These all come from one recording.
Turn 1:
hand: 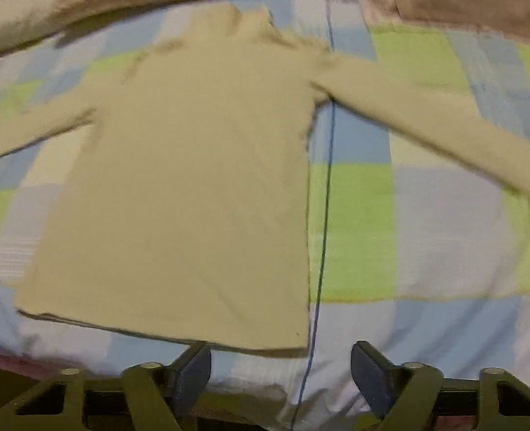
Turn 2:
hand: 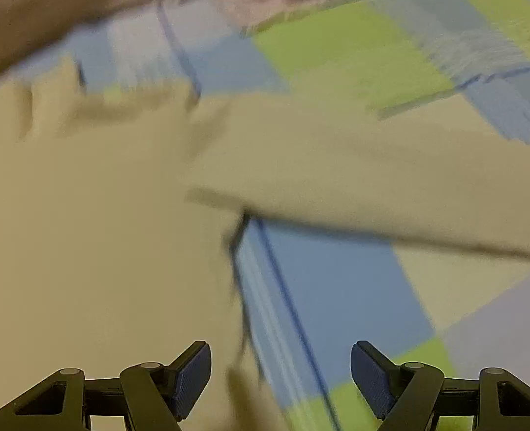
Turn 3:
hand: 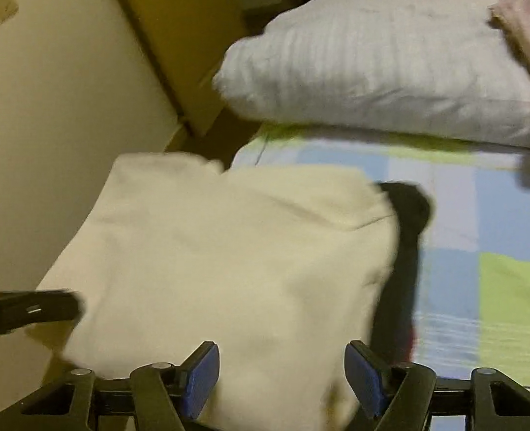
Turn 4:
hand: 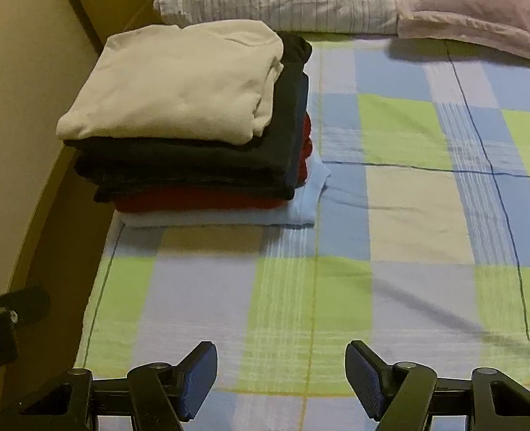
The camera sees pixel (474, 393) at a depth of 68 millimetres.
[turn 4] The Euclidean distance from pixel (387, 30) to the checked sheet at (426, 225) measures 492 millimetres.
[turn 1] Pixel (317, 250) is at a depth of 354 millimetres.
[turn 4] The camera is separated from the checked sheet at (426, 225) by 461 millimetres.
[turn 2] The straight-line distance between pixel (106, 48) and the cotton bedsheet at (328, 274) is 352 millimetres.
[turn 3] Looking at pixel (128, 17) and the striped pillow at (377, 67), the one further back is pixel (128, 17).
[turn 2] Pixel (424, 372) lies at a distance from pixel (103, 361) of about 197 millimetres.
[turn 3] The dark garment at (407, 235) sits 263 millimetres from the camera.
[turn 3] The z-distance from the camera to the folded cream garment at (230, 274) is 221 millimetres.
